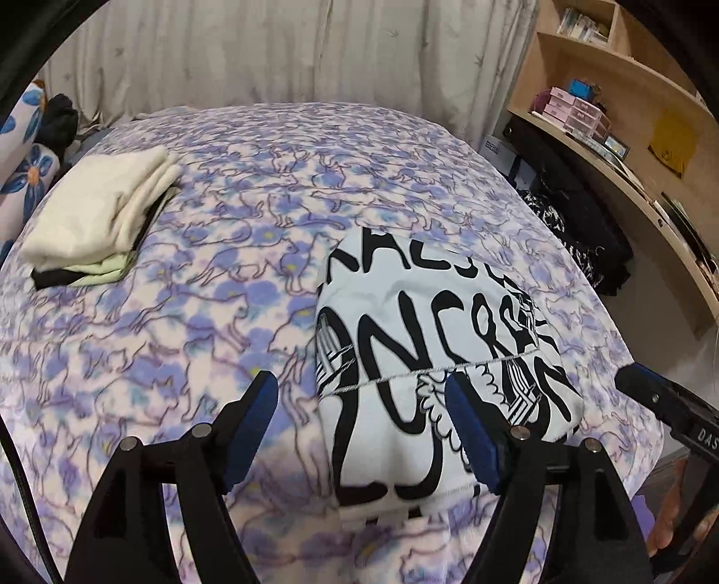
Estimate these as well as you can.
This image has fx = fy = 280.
So how far is the purple cat-print bedspread at [179, 314] from the point at [321, 99]? Use a full sentence.
=> The estimated distance from the point at [321, 99] to the purple cat-print bedspread at [179, 314] is 1.134m.
Between the point at [357, 149] and the point at [450, 104], how far is it? Use a full sentence.
=> Measured in 3D, the distance from the point at [450, 104] to the point at [357, 149] is 0.704m.
Estimate how far from the lens the purple cat-print bedspread at [179, 314] is. Use a full sentence.
=> The camera is separated from the purple cat-print bedspread at [179, 314] by 0.278m.
In terms of depth, which comes first from the camera: the point at [390, 169] or the point at [321, 99]? Use a full sentence.
=> Between the point at [390, 169] and the point at [321, 99], the one closer to the camera is the point at [390, 169].
